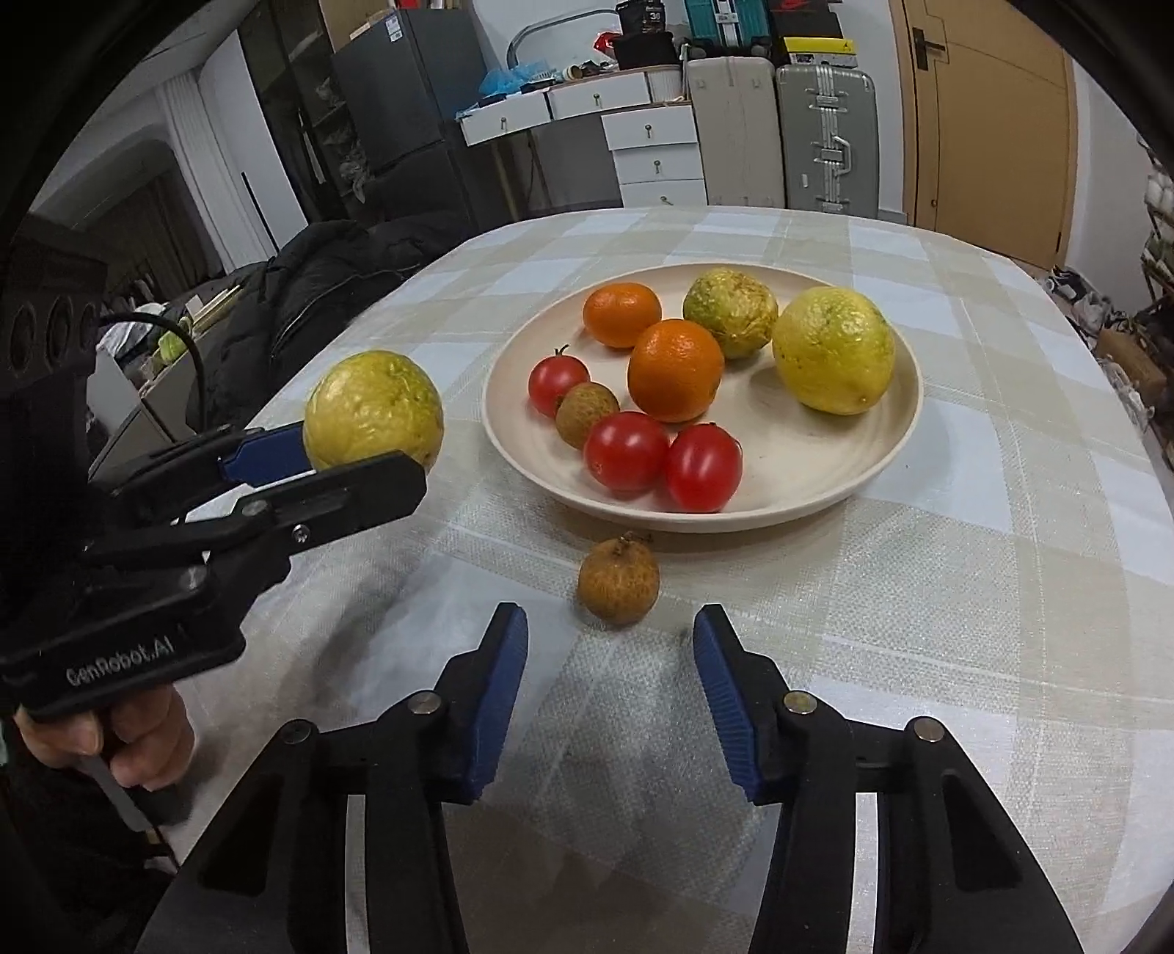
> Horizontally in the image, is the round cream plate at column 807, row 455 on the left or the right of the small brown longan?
right
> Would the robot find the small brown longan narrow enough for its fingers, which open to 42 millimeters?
Yes
